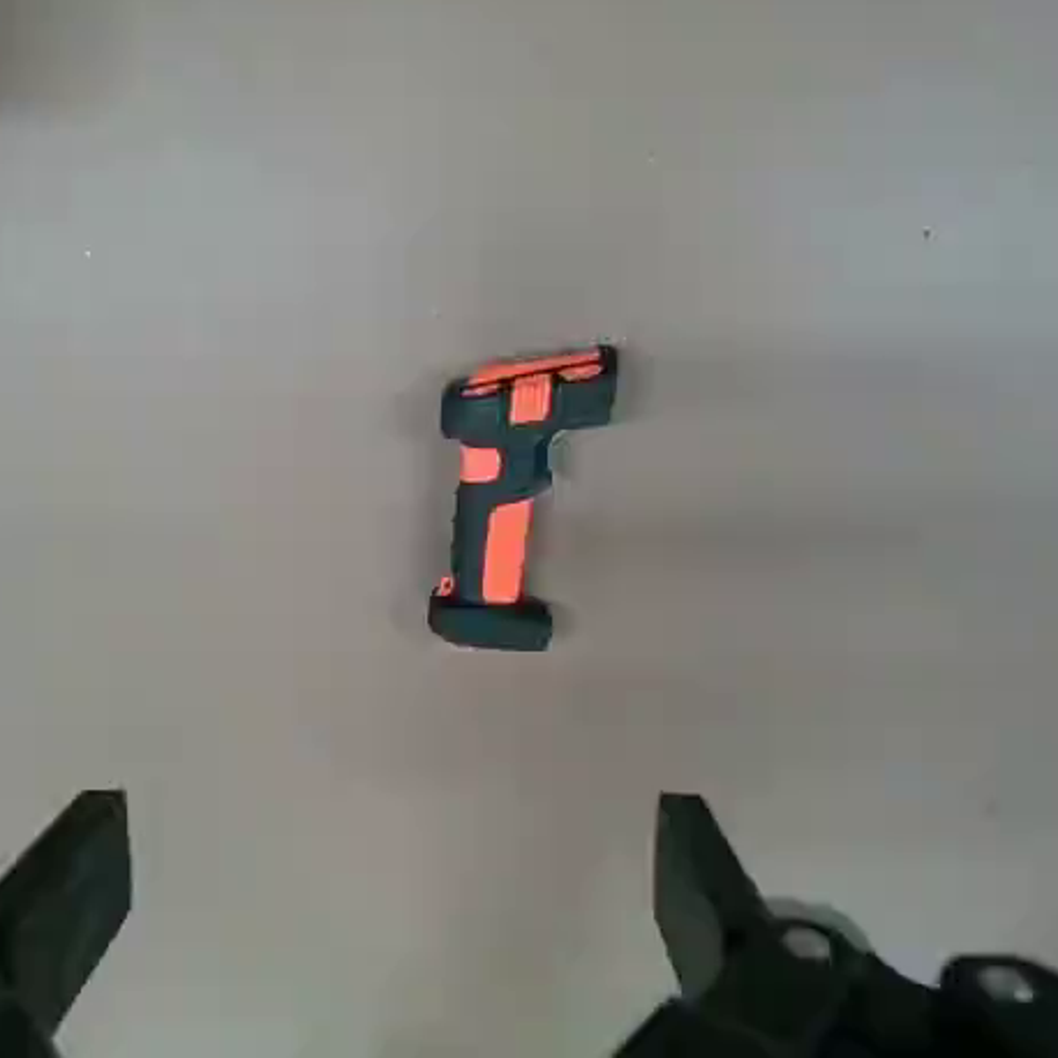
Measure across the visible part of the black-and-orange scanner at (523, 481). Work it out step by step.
Physical size ≈ 18.5 cm
Edges: (514, 650), (531, 355)
Size in the image = √((531 − 514)² + (650 − 355)²) = 295 px
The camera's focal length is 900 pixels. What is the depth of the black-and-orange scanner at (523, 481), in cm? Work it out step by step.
Distance = focal length × physical size ÷ size in the image = 900 × 18.5 ÷ 295 = 56.4 cm
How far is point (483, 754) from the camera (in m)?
0.622
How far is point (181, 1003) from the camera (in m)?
0.673
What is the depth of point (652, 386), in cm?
56.1
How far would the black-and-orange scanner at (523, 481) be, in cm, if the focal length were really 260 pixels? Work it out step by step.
Distance = focal length × physical size ÷ size in the image = 260 × 18.5 ÷ 295 = 16.3 cm
